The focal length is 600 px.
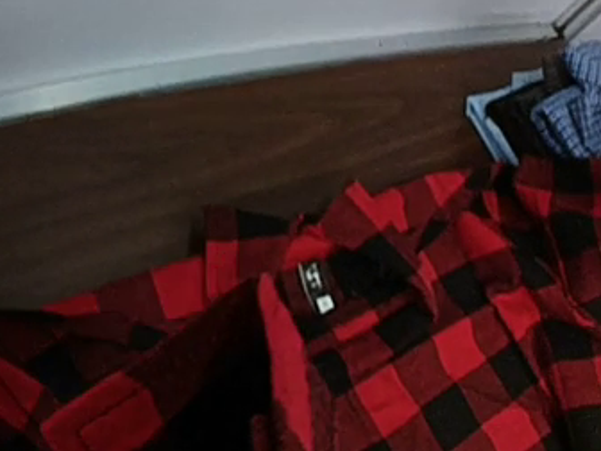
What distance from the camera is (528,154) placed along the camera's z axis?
0.508m

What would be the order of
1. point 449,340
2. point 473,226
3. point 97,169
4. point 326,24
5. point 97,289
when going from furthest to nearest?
point 326,24
point 473,226
point 449,340
point 97,169
point 97,289

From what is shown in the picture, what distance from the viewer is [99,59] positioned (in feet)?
1.361

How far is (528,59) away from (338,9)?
283 mm

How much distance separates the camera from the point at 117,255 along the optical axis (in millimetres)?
363

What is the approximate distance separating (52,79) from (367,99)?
26.3 centimetres

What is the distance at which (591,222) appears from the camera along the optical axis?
0.445m

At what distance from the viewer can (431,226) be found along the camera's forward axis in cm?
46.2

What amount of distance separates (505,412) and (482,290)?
9.9cm

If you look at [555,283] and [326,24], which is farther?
[326,24]

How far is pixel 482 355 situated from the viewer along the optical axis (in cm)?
44.3

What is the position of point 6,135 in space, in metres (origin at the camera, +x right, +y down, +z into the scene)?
(-0.195, -0.059, 0.362)

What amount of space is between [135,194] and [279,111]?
141 millimetres

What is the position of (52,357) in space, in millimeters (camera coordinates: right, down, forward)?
(-138, 75, 312)

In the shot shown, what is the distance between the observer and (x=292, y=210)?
16.99 inches

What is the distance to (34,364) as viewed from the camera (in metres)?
0.307

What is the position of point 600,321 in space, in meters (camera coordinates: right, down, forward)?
(0.245, 0.079, 0.447)

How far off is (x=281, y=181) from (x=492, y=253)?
17.8 cm

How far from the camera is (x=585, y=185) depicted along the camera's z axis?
0.468 m

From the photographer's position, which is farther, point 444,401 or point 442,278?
point 442,278

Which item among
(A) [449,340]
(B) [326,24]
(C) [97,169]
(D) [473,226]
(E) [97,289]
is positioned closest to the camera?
(E) [97,289]

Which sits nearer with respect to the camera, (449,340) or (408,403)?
(408,403)

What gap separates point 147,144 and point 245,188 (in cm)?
7.6
